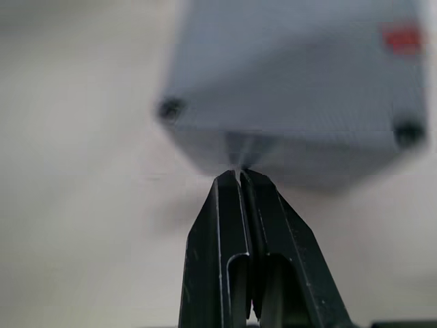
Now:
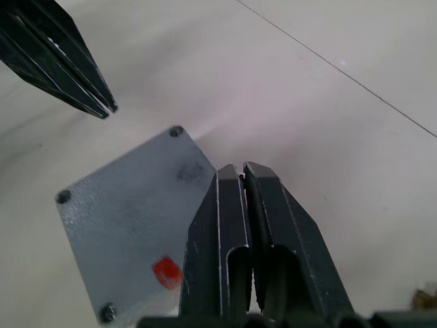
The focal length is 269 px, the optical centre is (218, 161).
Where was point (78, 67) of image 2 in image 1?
moved
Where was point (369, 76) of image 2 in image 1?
out of view
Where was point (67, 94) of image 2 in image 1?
moved
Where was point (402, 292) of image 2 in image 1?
out of view
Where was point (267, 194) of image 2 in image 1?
on the gripper
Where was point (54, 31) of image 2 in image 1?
moved
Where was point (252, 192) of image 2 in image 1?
on the gripper
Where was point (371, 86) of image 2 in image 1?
out of view
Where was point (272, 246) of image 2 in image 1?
on the gripper
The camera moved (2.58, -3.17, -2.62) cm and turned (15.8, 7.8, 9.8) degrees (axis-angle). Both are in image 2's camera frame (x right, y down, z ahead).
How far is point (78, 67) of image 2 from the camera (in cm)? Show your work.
Match in image 1: it moved, so can't triangulate
Estimated depth ≈ 11.6 cm
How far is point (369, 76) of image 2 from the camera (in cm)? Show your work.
Match in image 1: out of view, so can't triangulate
Estimated depth ≈ 22.8 cm
